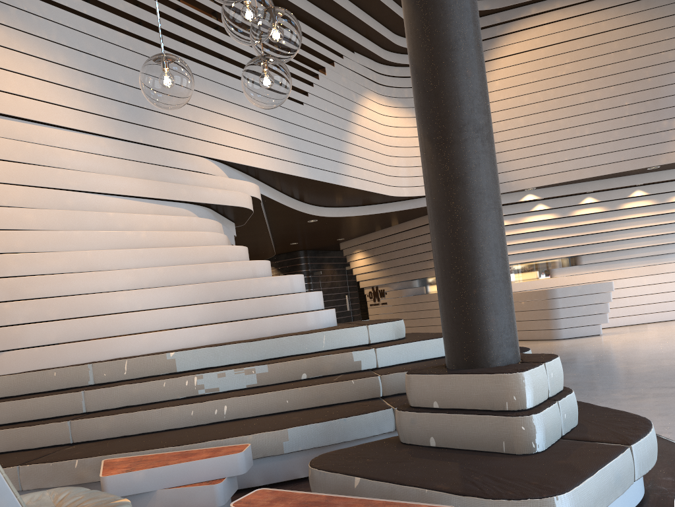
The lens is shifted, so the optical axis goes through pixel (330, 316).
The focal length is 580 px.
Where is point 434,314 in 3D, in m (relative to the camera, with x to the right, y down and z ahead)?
(2.29, -0.04, 12.83)

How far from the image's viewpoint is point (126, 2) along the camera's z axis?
5.60 m

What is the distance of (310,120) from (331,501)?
6.93 m

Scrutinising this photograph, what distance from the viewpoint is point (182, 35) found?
6.21 m

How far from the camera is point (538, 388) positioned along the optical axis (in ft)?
8.69

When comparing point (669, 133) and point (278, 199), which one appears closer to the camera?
point (278, 199)

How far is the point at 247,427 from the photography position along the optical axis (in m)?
3.88

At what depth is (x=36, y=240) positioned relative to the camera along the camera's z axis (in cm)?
451

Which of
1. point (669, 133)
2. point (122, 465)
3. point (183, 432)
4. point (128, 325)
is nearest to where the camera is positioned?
point (122, 465)

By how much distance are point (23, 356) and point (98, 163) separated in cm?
186

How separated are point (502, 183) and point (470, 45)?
26.0ft

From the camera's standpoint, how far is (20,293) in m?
4.35

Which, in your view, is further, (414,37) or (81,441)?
(81,441)

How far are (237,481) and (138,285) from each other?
1.99 m

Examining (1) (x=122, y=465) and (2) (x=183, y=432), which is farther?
(2) (x=183, y=432)

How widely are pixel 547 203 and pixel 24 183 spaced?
885cm

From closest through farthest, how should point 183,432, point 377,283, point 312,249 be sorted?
point 183,432, point 377,283, point 312,249

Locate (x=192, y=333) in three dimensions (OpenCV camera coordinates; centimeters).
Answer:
(-112, 13, 473)

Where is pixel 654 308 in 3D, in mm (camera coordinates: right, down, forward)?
(6153, -149, 11032)

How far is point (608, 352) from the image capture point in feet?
25.9

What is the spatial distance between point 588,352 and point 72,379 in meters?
6.66

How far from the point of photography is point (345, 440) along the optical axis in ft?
12.6

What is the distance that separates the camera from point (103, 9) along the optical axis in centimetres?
549
